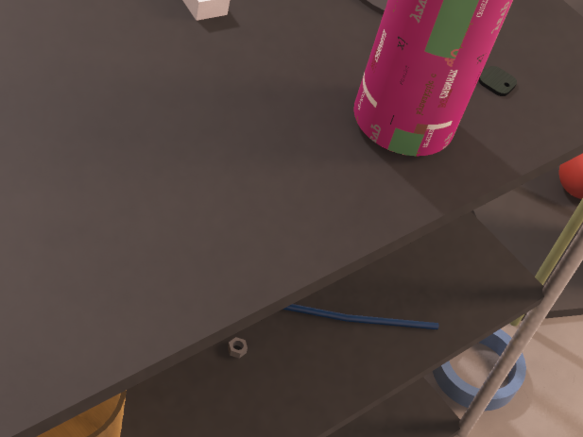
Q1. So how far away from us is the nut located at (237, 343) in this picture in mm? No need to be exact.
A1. 781

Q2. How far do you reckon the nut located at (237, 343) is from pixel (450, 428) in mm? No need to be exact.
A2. 352

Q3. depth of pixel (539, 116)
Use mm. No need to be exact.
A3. 661

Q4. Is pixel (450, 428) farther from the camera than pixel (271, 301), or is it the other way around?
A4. pixel (450, 428)

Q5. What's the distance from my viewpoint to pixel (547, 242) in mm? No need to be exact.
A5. 1233

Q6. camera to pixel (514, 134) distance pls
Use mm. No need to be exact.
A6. 645

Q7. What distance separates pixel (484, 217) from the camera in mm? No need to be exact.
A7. 1239

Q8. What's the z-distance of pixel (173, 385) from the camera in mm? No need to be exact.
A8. 751

